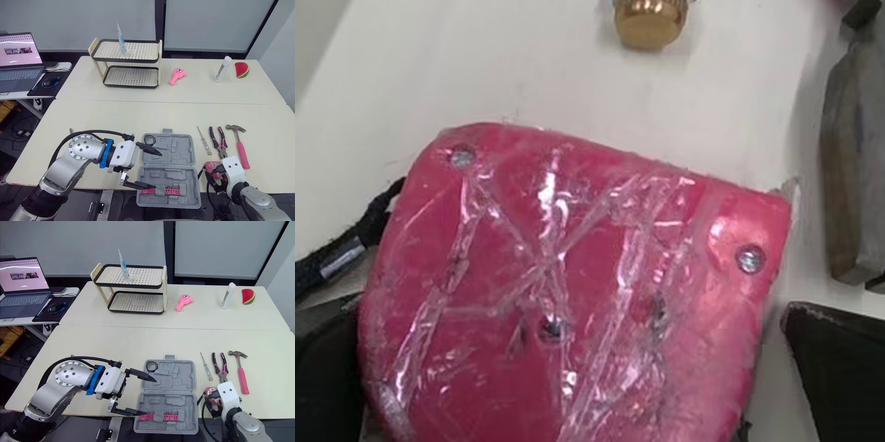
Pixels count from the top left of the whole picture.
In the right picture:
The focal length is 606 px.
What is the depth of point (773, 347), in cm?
10.0
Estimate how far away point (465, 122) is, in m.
0.108
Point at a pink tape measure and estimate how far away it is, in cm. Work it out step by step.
Position in the image: (562, 348)
Edge pixels: (364, 286), (750, 382)
Apparent size = sqrt((750 - 364)^2 + (382 - 286)^2) = 398 px
True size: about 5.6 cm
Depth = focal length * true size / apparent size = 606 * 5.6 / 398 = 8.5 cm
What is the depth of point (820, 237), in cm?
10.5
